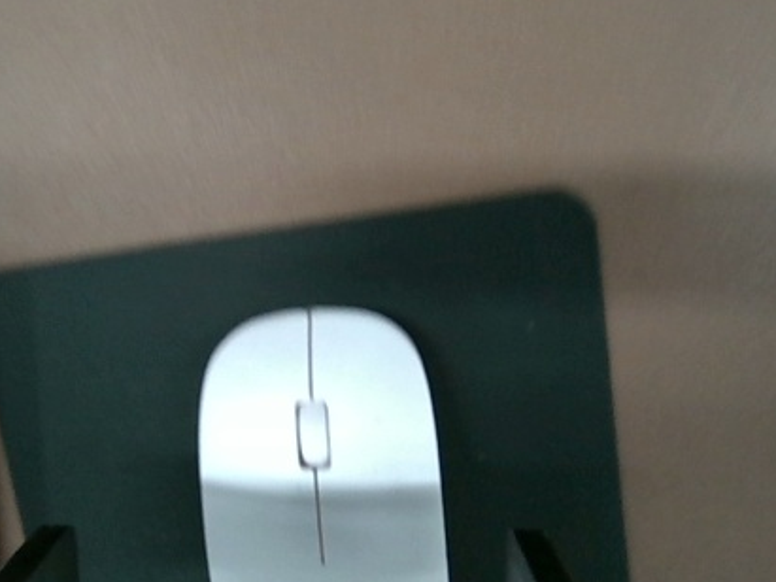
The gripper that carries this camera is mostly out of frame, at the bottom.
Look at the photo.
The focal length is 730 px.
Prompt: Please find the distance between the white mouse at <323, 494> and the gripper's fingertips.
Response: 18 millimeters

